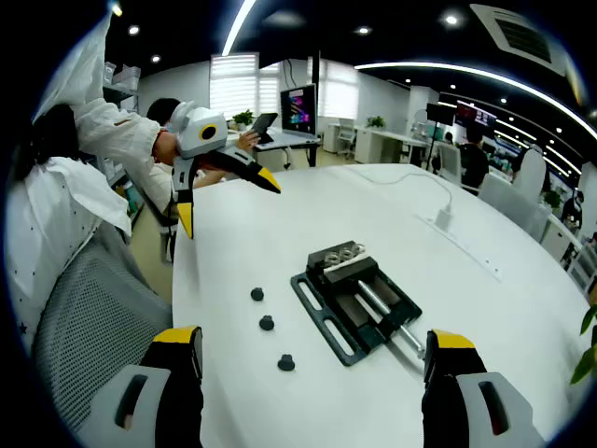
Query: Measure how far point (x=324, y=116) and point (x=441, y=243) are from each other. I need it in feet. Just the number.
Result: 16.2
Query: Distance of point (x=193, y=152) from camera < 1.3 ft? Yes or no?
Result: yes
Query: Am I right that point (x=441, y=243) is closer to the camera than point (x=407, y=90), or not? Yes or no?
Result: yes
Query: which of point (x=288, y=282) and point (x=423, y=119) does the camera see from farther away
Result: point (x=423, y=119)
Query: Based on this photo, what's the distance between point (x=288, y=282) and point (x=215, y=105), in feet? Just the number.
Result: 14.7
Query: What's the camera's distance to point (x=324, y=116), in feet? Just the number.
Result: 14.0
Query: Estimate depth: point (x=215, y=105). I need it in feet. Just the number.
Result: 10.5
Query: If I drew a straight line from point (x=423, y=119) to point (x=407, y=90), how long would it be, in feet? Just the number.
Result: 8.0
